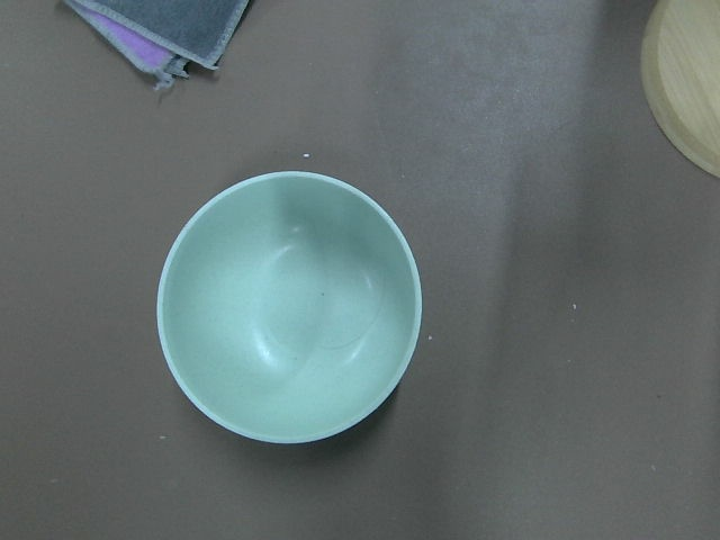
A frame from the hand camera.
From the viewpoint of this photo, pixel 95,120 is 343 millimetres away.
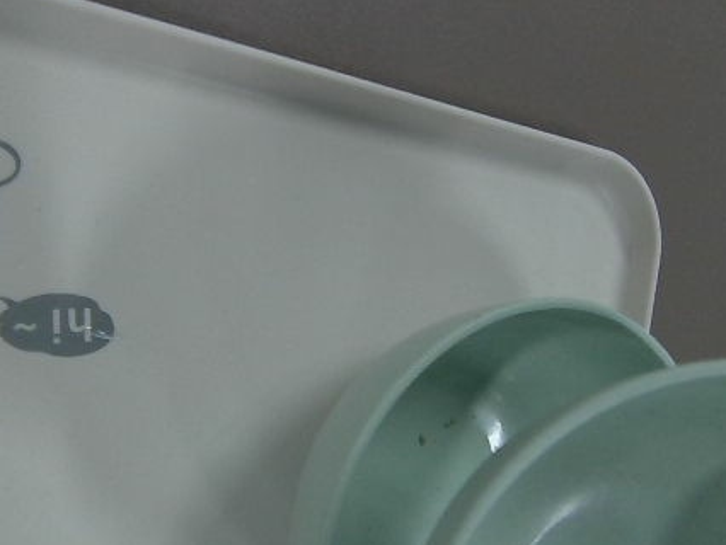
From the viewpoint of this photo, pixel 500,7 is 267 millimetres away.
